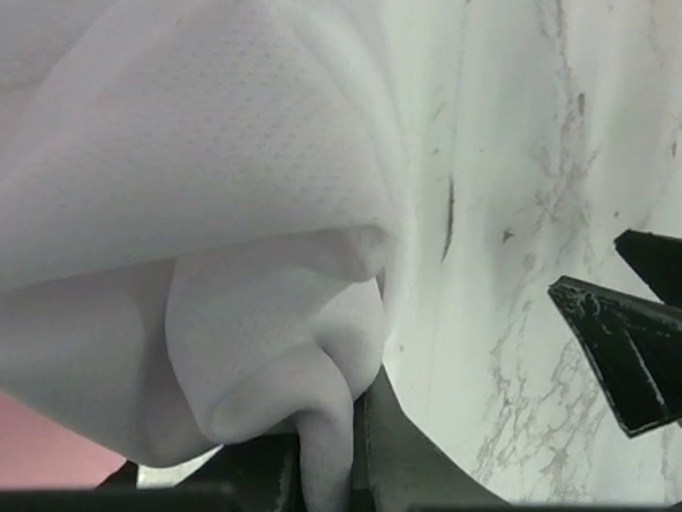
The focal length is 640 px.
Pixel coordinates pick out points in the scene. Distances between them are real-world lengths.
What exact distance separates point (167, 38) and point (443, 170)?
27.2 cm

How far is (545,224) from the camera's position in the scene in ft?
1.367

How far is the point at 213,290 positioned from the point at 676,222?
20.05 inches

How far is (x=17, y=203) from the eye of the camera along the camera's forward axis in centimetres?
9.0

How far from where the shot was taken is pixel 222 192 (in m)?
0.091

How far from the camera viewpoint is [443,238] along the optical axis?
0.365 m

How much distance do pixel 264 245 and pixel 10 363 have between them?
0.044 m

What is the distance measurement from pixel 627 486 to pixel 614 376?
0.338 metres

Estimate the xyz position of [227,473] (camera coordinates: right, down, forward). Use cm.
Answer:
(-1.5, 2.8, 8.1)

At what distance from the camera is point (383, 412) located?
108 millimetres

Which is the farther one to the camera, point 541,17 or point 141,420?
point 541,17

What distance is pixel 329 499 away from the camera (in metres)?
0.084

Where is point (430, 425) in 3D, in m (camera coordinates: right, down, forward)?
(0.056, 0.106, 0.392)

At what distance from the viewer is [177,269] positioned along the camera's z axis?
103mm

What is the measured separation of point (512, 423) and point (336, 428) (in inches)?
14.91

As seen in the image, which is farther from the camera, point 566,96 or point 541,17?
point 566,96

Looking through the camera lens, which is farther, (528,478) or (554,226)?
(528,478)

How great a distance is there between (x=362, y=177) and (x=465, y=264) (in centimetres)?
29.2

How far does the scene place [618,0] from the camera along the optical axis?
41.2 cm

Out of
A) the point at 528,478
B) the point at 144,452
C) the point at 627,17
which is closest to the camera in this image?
the point at 144,452

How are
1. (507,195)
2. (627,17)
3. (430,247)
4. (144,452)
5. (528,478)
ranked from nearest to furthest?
(144,452) < (430,247) < (507,195) < (627,17) < (528,478)

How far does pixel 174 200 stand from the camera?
0.297 ft

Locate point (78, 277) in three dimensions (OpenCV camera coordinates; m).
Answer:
(-0.041, 0.004, 0.100)
